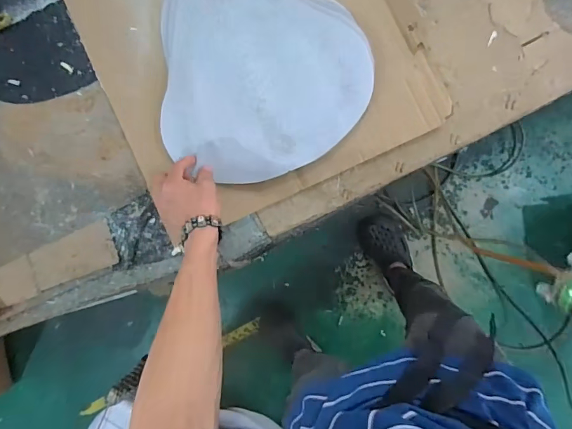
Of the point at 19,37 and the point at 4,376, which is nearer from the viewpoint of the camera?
the point at 19,37

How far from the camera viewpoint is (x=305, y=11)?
1.822 feet

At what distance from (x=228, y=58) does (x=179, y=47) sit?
0.086 metres

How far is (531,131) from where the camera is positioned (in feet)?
4.174

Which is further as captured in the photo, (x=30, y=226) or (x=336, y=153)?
(x=30, y=226)

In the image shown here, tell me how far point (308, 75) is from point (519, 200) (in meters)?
1.021

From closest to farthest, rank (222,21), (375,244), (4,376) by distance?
(222,21) < (375,244) < (4,376)

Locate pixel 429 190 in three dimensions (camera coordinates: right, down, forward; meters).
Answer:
(0.468, -0.086, 1.316)

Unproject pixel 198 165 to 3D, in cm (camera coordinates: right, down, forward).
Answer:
(-13.9, -7.9, 61.9)

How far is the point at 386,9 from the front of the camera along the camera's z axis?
0.580 meters

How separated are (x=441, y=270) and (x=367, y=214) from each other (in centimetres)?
29.2

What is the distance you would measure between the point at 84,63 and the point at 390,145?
21.57 inches

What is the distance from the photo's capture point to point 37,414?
162.3 cm

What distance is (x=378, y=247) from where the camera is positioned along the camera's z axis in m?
1.295

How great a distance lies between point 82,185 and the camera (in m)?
0.686

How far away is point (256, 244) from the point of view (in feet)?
2.288

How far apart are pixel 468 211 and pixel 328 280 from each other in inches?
20.07

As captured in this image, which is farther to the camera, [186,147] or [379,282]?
[379,282]

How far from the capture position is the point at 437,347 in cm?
50.5

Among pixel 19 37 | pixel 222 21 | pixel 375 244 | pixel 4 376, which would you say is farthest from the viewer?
pixel 4 376

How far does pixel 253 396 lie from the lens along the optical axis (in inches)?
55.23

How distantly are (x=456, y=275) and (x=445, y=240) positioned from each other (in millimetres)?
113

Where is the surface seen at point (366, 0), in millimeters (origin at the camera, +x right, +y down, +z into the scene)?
(126, -335, 586)
